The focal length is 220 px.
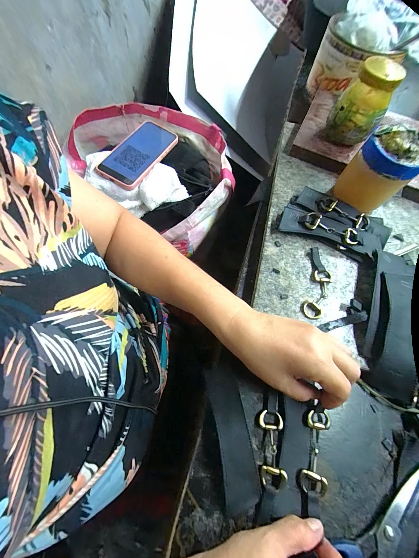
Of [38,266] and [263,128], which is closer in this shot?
[38,266]

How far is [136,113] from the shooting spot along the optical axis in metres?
0.481

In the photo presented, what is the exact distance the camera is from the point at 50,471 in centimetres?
17.2

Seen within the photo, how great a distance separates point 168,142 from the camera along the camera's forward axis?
444 mm

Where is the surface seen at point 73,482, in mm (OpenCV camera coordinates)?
(-135, 202, 221)

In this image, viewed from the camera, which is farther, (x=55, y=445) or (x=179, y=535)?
(x=179, y=535)

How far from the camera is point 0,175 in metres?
0.154

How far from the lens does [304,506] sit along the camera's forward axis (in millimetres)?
214

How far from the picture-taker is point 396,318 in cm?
25.2

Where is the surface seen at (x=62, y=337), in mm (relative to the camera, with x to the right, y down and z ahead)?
(-121, 48, 183)

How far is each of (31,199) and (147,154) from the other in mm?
311

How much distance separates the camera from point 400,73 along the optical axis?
0.291 m

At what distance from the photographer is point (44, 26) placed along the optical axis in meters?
0.429

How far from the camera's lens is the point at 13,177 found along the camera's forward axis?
0.158 metres

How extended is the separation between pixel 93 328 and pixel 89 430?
11.4cm

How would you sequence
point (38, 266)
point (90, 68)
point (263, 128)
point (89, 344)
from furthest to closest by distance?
point (263, 128)
point (90, 68)
point (89, 344)
point (38, 266)

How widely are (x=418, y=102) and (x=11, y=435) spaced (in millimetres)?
915

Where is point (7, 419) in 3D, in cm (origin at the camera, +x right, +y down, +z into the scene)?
(-13.2, 9.2, 14.6)

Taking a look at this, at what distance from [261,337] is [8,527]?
21.2 cm

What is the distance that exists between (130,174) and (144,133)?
0.363ft

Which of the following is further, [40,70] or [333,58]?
[40,70]

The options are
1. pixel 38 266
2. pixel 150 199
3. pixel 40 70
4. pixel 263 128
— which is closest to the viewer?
pixel 38 266

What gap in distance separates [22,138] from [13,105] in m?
0.031
